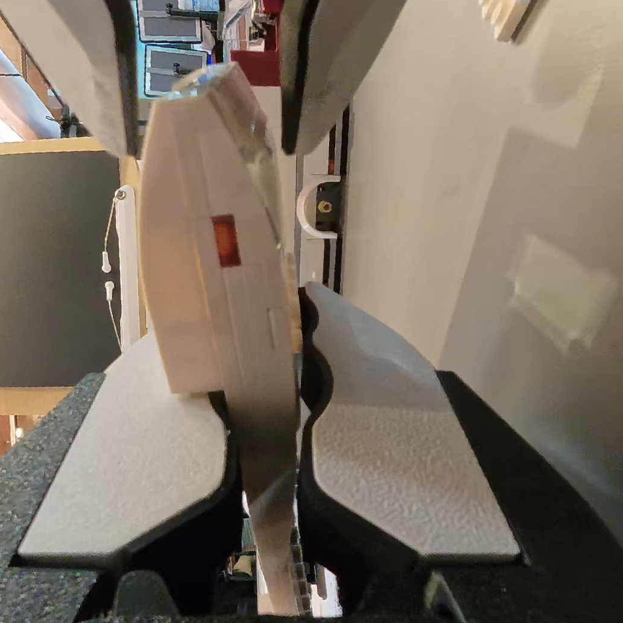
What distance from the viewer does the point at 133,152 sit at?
0.09m

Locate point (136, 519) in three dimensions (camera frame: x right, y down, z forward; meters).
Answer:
(-0.025, 0.029, 0.064)

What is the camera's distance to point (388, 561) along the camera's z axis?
6.5 cm

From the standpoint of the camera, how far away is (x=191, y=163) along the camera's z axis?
66 millimetres

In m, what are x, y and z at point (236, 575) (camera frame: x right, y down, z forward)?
(-0.631, 2.109, 3.734)

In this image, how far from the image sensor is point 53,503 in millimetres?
65

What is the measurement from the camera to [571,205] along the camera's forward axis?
0.11 m

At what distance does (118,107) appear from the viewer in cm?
8.1

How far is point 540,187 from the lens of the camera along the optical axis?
11.7cm

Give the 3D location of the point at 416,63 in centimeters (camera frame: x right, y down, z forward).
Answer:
(3.5, -8.6, 17.7)

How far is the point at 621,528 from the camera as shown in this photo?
0.10 m

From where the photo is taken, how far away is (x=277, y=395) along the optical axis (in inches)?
3.43
